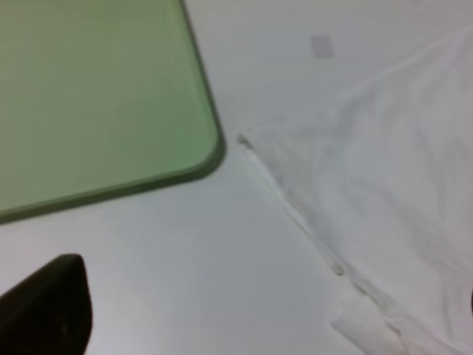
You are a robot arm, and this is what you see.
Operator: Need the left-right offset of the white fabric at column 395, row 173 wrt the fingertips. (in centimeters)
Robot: Right: 10.5cm
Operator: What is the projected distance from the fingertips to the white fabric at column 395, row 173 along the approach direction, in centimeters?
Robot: 25.7cm
